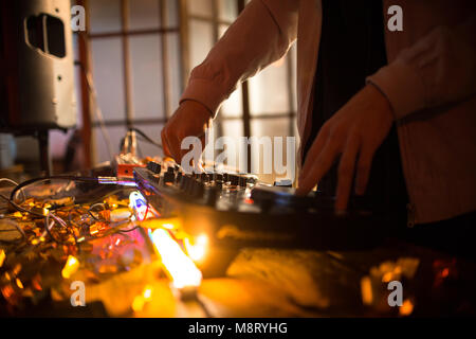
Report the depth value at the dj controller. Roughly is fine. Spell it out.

Sixty-five centimetres

